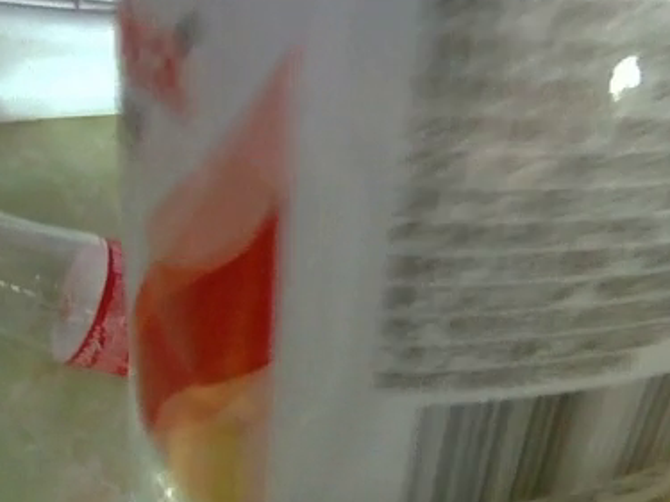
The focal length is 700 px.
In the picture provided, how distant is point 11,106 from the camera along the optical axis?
0.368m

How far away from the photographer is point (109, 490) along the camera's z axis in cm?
32.6

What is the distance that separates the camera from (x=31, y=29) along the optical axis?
1.056 feet

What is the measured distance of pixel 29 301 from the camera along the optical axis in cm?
34.2

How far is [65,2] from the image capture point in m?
0.327

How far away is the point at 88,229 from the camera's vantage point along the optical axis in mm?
385

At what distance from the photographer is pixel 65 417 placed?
32.8 cm

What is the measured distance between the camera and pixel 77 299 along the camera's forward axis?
0.357m

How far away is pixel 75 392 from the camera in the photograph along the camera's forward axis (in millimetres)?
337
